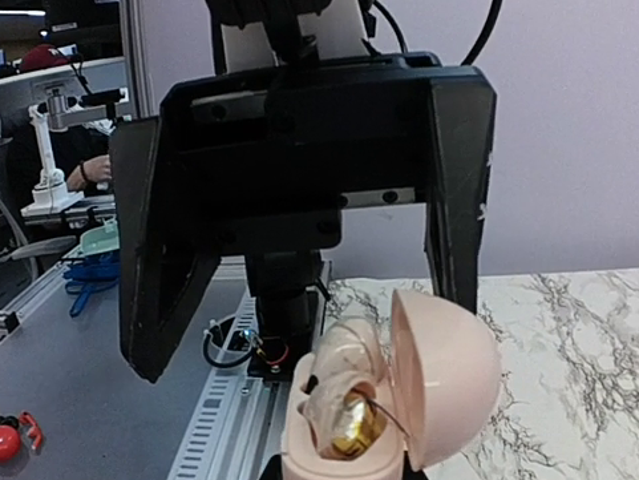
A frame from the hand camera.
Prompt: Need to know if point (174, 387) is further from the camera than point (478, 31).
Response: nope

Prompt: Estimate the distance from the camera to point (617, 126).
Response: 66.2 cm

Prompt: How far back from the lens is point (399, 184)?
Response: 17.2 cm

Prompt: Checking: how far is point (259, 3) from my camera right now?
Response: 11.1 cm

Prompt: distance camera point (35, 371)
Response: 52.5 cm

